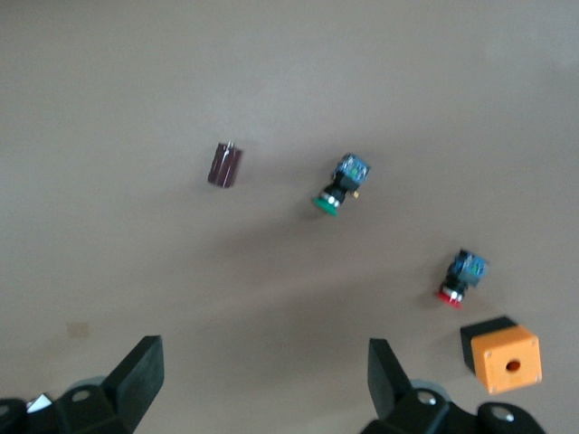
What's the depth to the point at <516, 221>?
The depth of the point at <516, 221> is 497 millimeters.
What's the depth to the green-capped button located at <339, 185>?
The depth of the green-capped button located at <339, 185> is 448 millimeters.
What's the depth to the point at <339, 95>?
The depth of the point at <339, 95> is 445 millimeters.
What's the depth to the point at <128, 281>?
The depth of the point at <128, 281> is 483 millimeters.
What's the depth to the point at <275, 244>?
The depth of the point at <275, 244> is 483 millimeters.
